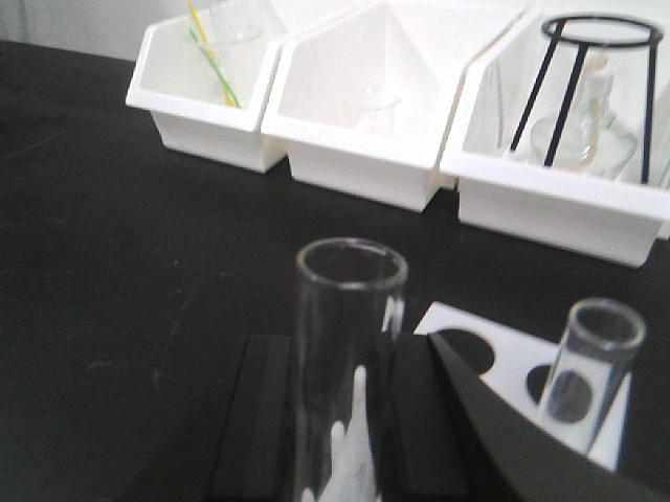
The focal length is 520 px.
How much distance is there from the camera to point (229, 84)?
1.789ft

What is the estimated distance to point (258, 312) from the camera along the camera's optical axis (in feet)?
1.108

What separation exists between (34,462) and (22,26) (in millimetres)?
891

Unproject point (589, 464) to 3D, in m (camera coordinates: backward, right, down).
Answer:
(-0.067, 0.033, 0.029)

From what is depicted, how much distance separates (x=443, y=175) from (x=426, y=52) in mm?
194

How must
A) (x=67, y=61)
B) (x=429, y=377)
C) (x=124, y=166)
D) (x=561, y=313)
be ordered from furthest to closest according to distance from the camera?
1. (x=67, y=61)
2. (x=124, y=166)
3. (x=561, y=313)
4. (x=429, y=377)

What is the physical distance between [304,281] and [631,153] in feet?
1.316

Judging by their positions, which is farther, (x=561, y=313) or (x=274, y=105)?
(x=274, y=105)

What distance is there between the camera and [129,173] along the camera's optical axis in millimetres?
507

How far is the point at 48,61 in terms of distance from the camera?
2.738ft

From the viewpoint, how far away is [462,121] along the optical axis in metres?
0.370

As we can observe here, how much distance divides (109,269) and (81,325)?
58 millimetres

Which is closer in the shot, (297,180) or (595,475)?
(595,475)

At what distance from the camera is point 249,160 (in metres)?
0.493

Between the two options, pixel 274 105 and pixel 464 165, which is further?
pixel 274 105

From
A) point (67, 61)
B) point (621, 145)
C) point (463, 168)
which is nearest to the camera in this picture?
point (463, 168)

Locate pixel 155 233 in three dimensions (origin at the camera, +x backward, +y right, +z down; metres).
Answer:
(-0.417, -0.143, -0.001)

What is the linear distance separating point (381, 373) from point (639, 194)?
0.289m

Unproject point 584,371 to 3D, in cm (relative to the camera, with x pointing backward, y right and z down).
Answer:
(-12.0, 5.7, 3.1)

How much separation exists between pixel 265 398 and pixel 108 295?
1.000 ft

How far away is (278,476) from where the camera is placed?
0.235ft

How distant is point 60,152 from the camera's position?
0.555m

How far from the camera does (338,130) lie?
41.1cm
